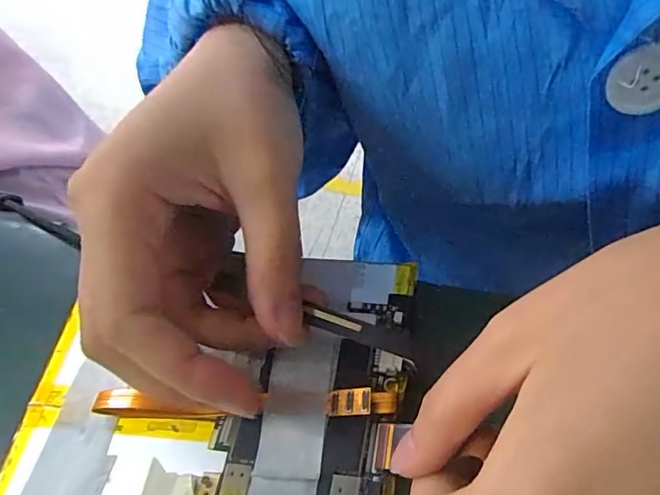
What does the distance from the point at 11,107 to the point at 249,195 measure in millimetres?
524

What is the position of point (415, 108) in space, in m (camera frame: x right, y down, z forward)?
(0.031, -0.048, 0.184)

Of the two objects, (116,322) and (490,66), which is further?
(490,66)

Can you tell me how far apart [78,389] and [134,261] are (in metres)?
0.067

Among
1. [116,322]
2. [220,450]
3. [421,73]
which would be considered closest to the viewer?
[116,322]

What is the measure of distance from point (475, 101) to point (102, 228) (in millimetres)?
121

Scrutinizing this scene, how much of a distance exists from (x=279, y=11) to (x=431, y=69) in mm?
55

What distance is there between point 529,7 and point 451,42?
0.087 feet

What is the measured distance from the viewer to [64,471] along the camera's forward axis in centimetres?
16.2

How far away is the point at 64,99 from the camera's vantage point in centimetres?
64.1

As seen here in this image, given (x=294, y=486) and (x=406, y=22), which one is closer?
(x=294, y=486)

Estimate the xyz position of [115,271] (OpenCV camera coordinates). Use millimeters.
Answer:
(-55, 7, 140)

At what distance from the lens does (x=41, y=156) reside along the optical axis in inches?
23.12

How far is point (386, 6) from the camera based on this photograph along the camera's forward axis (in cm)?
17.0

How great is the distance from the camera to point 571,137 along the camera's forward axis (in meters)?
0.167

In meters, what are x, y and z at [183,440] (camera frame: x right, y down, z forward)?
(-0.046, 0.062, 0.161)

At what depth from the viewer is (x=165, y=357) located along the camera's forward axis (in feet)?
0.445

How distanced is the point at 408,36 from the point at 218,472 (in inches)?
5.92

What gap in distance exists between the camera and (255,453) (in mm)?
152

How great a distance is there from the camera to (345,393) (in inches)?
6.14

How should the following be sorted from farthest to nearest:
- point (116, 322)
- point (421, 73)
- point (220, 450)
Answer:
point (421, 73)
point (220, 450)
point (116, 322)

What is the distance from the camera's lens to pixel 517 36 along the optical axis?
15.7 cm
